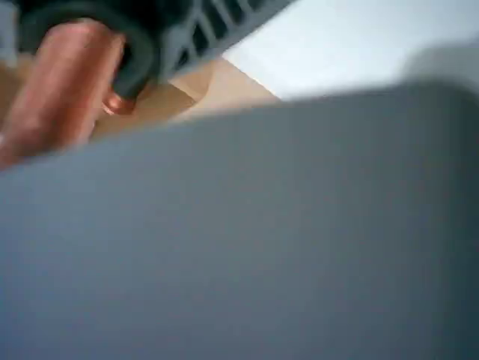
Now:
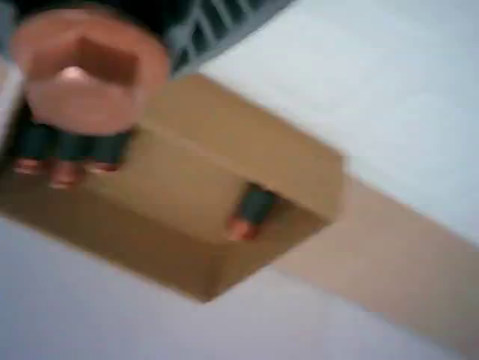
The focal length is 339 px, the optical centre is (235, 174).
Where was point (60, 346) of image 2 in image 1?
out of view
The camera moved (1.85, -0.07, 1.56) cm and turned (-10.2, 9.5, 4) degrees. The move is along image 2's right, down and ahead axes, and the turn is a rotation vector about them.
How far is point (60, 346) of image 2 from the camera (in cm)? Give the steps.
In image 1: out of view, so can't triangulate
Estimated depth ~ 24.4 cm
